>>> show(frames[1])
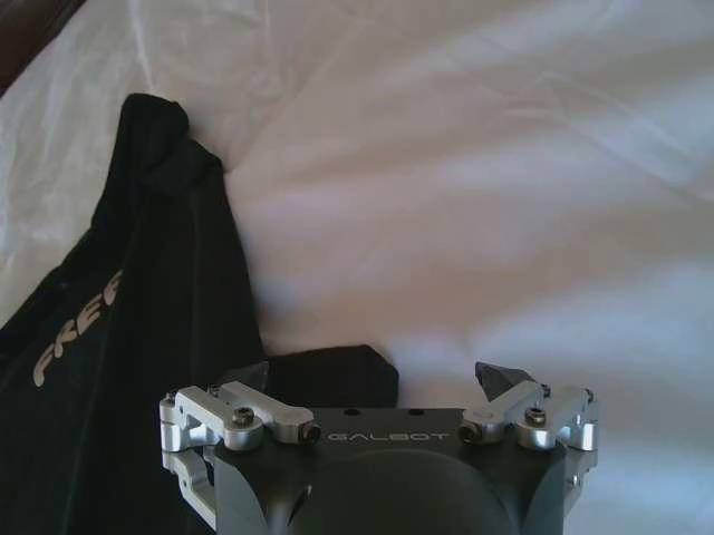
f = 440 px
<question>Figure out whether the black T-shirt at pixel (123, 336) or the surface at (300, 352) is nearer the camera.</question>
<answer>The surface at (300, 352).</answer>
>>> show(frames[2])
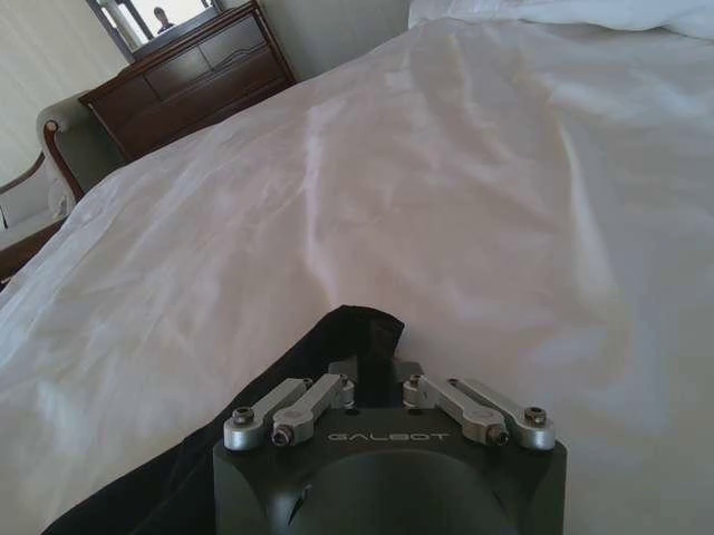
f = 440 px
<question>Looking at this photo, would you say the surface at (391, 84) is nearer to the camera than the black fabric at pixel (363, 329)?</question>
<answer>No.</answer>
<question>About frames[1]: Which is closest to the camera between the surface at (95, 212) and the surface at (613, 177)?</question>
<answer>The surface at (613, 177).</answer>
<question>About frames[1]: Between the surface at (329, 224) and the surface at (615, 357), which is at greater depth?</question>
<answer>The surface at (329, 224).</answer>
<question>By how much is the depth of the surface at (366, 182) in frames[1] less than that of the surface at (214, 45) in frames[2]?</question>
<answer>82.8 in.</answer>
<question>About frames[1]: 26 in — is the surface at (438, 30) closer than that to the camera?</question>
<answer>Yes.</answer>
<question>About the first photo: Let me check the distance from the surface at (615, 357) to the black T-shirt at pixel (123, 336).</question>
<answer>15.2 in.</answer>
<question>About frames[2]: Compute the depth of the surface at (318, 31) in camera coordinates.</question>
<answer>112.5 in.</answer>
